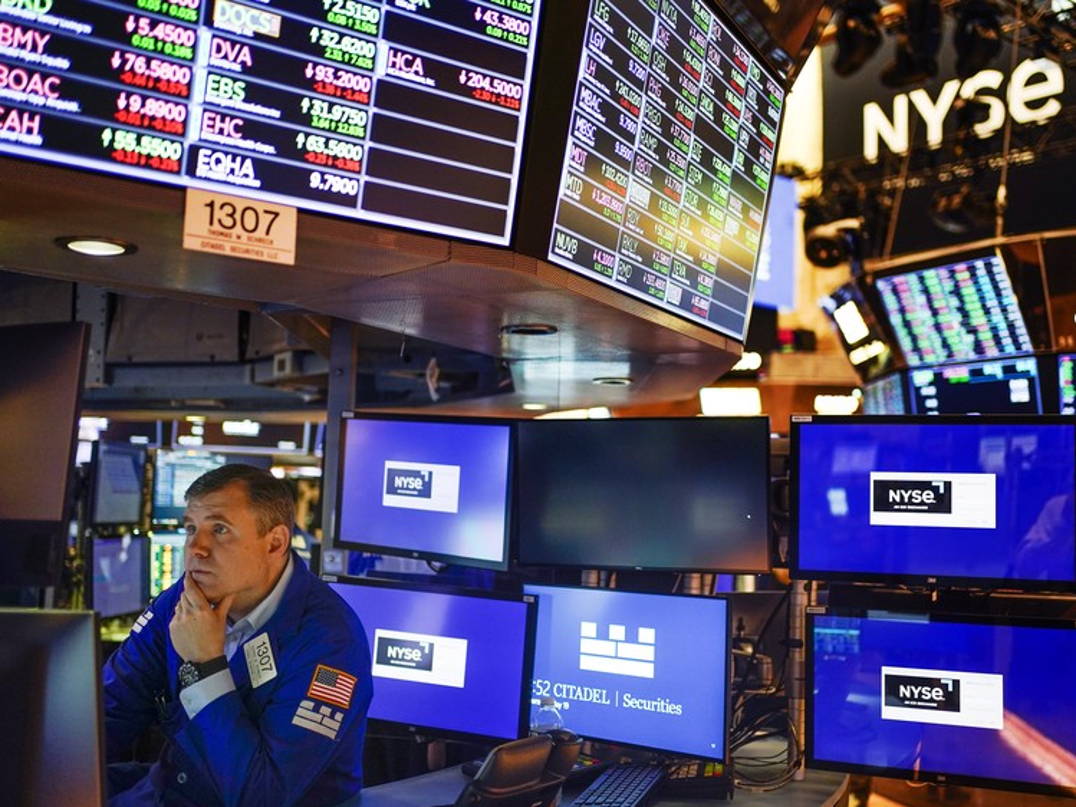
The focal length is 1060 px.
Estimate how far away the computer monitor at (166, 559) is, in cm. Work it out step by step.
Endpoints: (157, 532), (157, 596)
Physical size ≈ 28.9 cm
Size in pixels = 596 − 532 = 64 px
Depth = focal length × physical size / size in pixels = 1060 × 28.9 / 64 = 478.7 cm
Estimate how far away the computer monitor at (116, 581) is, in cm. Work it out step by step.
Endpoints: (121, 536), (120, 616)
Physical size ≈ 34.6 cm
Size in pixels = √((121 − 120)² + (616 − 536)²) = 80 px
Depth = focal length × physical size / size in pixels = 1060 × 34.6 / 80 = 458.4 cm
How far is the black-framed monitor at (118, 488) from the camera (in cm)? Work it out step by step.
Endpoints: (120, 443), (115, 525)
Physical size ≈ 35.8 cm
Size in pixels = √((120 − 115)² + (525 − 443)²) = 82 px
Depth = focal length × physical size / size in pixels = 1060 × 35.8 / 82 = 462.8 cm
